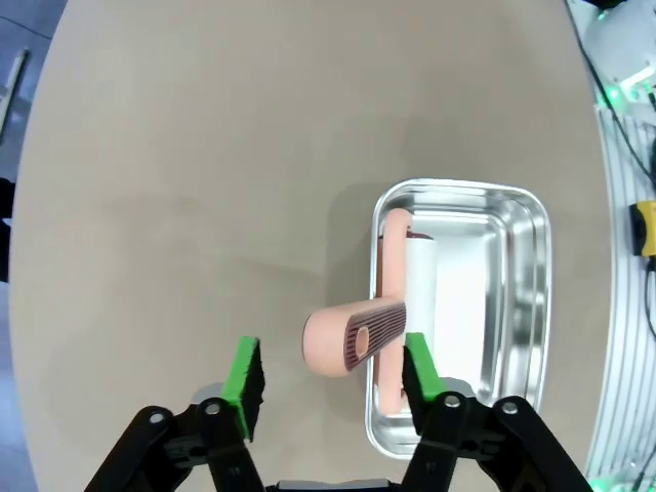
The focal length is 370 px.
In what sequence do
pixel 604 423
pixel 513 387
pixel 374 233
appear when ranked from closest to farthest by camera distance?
pixel 374 233
pixel 513 387
pixel 604 423

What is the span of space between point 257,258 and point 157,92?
0.178 m

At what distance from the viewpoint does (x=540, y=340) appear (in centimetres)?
22.5

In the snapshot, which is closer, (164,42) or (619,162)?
(164,42)

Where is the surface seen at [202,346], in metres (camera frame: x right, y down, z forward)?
(-0.098, 0.075, 0.277)

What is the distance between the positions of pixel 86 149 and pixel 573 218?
45.0cm

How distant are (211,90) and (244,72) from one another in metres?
0.032

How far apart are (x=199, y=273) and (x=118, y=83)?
0.663 ft

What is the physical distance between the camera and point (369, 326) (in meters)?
0.153

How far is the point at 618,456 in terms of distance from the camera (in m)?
0.408

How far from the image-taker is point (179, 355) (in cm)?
27.6

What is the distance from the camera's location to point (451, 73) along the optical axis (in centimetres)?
29.2

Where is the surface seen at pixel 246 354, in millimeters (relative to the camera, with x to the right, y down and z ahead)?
(-28, 36, 126)

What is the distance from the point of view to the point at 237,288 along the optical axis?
280mm

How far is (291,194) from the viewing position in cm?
28.4

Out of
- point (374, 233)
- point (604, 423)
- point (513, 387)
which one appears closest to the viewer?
point (374, 233)

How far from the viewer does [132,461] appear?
0.075 metres

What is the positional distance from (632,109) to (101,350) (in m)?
0.796

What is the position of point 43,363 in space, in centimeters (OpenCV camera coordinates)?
(-27.3, 10.8, 27.4)

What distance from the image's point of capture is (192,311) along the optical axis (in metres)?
0.278

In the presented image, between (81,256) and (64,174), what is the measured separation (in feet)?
0.272

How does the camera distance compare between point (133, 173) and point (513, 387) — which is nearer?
point (513, 387)

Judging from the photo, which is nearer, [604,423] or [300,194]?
[300,194]
